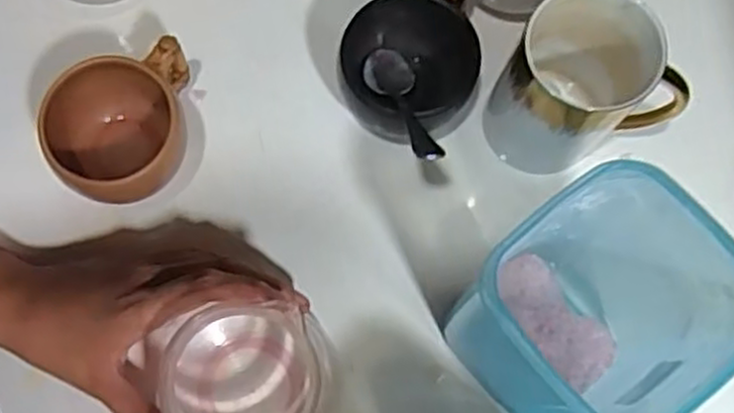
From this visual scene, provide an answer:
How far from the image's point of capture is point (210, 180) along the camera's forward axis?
48.0cm

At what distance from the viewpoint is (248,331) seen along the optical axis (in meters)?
0.448

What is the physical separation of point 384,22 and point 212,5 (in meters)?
0.129

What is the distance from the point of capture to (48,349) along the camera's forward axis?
39.4cm

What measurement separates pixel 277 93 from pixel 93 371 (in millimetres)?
215

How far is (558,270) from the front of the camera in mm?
470

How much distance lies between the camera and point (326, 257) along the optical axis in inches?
18.18

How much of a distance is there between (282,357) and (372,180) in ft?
0.404

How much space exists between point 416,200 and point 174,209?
15.1 cm

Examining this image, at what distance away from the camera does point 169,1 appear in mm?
520

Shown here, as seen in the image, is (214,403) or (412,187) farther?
(412,187)

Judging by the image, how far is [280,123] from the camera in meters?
0.496

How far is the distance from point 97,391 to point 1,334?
0.062 meters

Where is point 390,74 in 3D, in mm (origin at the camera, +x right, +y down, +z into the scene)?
(14, -82, 481)

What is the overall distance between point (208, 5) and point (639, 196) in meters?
0.316

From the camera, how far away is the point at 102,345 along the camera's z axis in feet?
1.271

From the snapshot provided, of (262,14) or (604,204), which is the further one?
(262,14)

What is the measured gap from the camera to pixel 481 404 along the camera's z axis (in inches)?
17.72

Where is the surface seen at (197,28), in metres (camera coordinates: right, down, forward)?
(-0.117, -0.122, 0.515)

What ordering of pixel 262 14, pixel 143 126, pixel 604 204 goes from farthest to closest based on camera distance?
pixel 262 14, pixel 143 126, pixel 604 204

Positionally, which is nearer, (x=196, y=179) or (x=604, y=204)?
(x=604, y=204)

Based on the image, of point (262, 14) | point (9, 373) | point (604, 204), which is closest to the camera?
point (604, 204)

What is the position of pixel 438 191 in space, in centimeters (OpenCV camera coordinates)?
(4.3, -0.9, 48.2)
